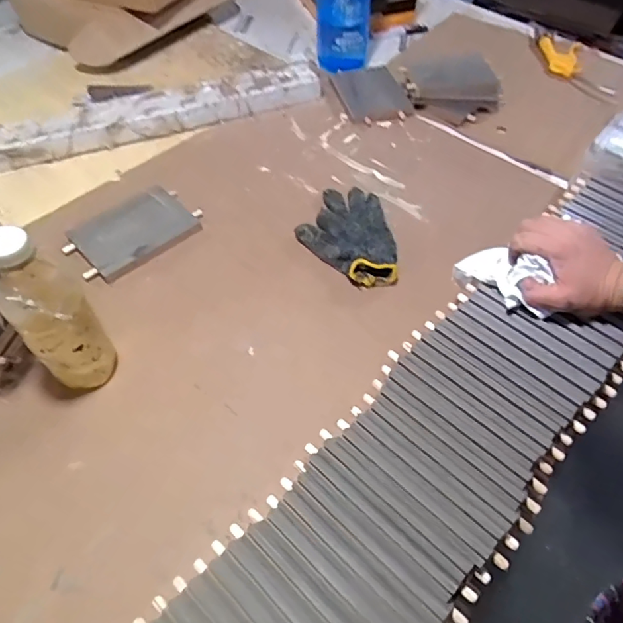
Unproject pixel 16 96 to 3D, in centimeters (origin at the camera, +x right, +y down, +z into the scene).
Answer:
(-53.7, -39.2, 96.2)

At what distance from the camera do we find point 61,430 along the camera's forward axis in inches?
21.98

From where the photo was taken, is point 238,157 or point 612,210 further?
point 238,157

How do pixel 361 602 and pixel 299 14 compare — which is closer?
pixel 361 602

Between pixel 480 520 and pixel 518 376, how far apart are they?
150 millimetres

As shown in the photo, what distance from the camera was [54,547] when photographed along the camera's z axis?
0.49 meters

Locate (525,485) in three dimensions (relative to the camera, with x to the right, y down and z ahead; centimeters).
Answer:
(18.2, 14.8, 40.9)

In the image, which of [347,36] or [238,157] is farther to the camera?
[347,36]

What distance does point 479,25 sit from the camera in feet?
3.99

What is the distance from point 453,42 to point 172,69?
664 millimetres

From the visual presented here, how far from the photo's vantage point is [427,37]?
3.899ft

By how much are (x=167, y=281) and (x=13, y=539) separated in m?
0.35

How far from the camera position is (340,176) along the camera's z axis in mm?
825

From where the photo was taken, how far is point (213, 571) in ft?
1.24

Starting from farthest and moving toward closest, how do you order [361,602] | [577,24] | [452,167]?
[577,24]
[452,167]
[361,602]

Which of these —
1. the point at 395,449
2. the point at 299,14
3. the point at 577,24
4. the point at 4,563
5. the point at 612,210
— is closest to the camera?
the point at 395,449

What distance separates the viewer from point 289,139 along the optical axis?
89.6 centimetres

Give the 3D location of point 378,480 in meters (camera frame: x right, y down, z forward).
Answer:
(0.058, 0.146, 0.421)

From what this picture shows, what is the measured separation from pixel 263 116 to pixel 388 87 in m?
0.26

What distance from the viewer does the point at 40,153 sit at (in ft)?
2.82

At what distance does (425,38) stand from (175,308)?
3.034 feet

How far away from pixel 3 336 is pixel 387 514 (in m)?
0.44

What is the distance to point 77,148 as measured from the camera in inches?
34.56
